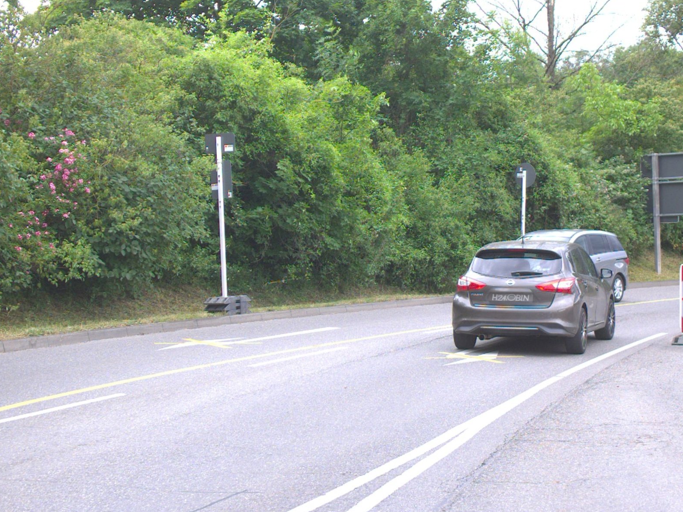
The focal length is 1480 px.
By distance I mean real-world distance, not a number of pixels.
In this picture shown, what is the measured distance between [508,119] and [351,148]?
391 inches

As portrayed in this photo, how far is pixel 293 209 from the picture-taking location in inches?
1144

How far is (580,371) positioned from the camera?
58.6 feet

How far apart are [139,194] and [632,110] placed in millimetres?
24344

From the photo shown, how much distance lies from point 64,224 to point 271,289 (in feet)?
18.8

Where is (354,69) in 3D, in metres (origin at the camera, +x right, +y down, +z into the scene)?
(0.31, -4.44, 35.53)

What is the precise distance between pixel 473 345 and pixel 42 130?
8446 millimetres

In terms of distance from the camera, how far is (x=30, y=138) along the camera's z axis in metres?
22.1

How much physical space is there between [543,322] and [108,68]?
9.72m

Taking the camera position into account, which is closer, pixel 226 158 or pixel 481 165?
pixel 226 158

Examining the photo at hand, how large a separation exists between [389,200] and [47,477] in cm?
2216

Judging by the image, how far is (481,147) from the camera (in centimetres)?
3627

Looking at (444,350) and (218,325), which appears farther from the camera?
(218,325)

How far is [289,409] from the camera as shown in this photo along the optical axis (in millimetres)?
13754

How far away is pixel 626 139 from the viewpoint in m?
45.5

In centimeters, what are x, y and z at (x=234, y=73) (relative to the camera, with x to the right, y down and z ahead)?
(-196, -332, 2715)

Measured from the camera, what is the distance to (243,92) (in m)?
26.7

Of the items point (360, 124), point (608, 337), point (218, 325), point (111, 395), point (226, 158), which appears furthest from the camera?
point (360, 124)

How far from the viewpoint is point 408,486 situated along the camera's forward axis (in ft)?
30.9

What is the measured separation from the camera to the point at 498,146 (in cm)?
3810

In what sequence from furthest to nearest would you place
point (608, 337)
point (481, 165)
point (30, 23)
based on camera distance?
point (481, 165) > point (30, 23) > point (608, 337)

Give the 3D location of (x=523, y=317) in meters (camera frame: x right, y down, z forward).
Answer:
(2.35, 0.78, 19.21)

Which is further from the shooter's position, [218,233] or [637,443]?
[218,233]
